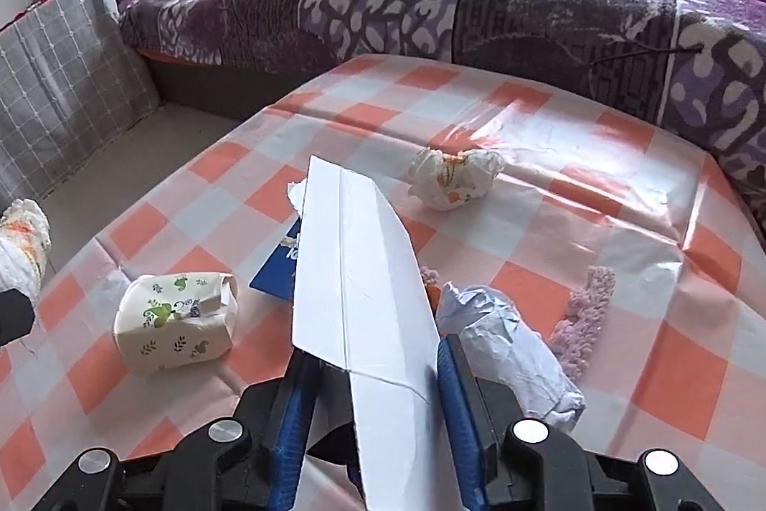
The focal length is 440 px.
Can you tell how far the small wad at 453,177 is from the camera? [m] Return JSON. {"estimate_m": 0.31}
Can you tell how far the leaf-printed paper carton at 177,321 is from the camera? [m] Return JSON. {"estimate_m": 0.26}
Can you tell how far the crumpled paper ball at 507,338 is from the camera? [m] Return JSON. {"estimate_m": 0.19}
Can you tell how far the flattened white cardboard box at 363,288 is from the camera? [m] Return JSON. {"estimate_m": 0.12}
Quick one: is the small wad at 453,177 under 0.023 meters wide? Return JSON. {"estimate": false}
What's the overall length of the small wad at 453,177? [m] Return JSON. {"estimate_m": 0.06}
